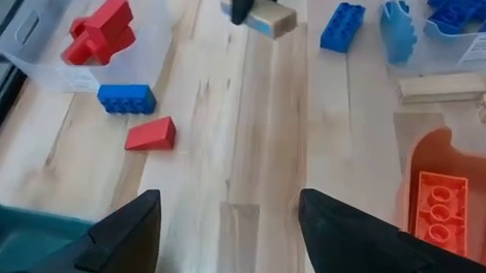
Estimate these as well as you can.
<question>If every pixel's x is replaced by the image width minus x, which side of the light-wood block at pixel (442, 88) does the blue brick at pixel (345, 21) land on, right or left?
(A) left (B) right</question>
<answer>B</answer>
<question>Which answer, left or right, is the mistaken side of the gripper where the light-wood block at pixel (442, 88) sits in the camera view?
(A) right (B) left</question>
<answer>B</answer>
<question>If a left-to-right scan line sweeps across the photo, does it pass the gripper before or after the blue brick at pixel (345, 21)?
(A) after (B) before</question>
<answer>B</answer>
